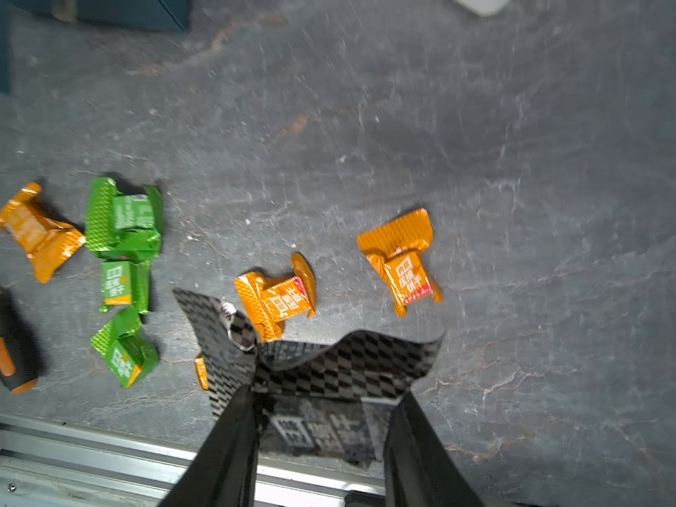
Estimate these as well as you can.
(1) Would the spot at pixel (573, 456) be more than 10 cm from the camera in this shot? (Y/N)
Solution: Y
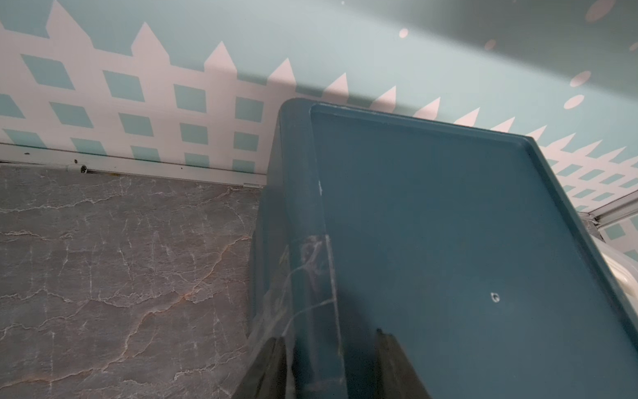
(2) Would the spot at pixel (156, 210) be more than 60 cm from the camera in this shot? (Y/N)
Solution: N
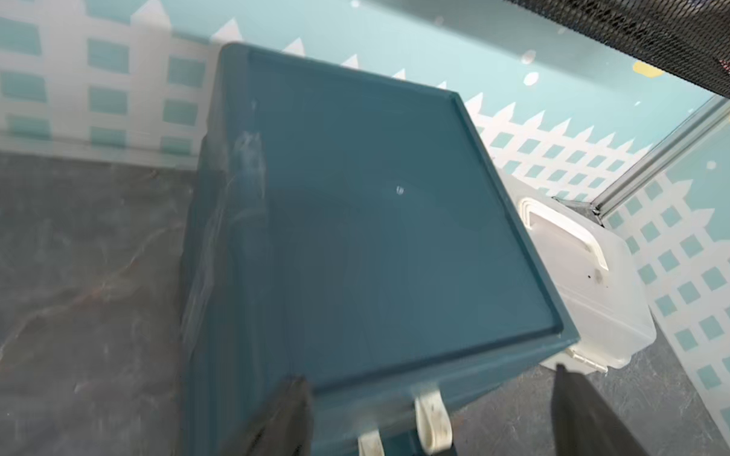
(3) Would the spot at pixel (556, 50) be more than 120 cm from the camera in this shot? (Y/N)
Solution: N
